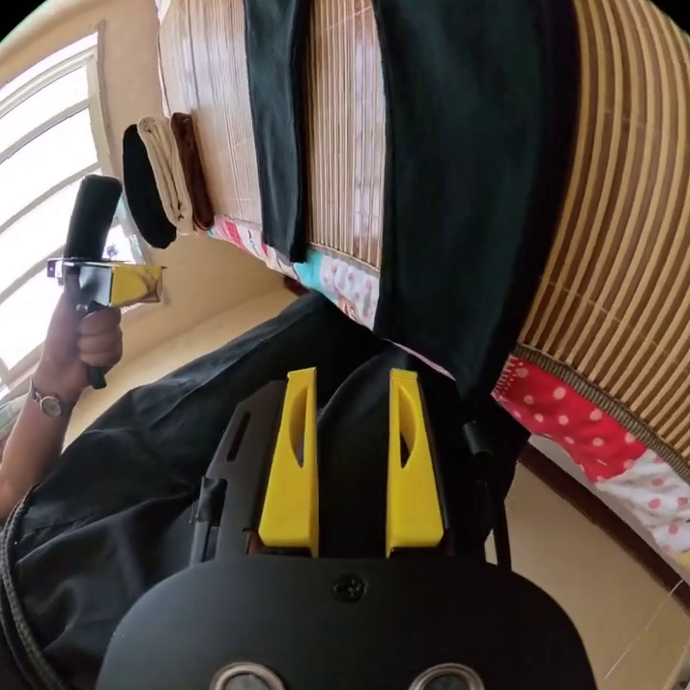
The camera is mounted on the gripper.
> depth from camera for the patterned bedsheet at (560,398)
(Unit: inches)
4.6 in
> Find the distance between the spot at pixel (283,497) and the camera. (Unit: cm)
6.4 cm
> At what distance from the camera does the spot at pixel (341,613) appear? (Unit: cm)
3.4 cm
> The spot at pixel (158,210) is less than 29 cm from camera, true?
No
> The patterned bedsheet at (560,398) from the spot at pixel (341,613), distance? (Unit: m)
0.144 m
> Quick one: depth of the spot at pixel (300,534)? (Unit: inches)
2.2 in
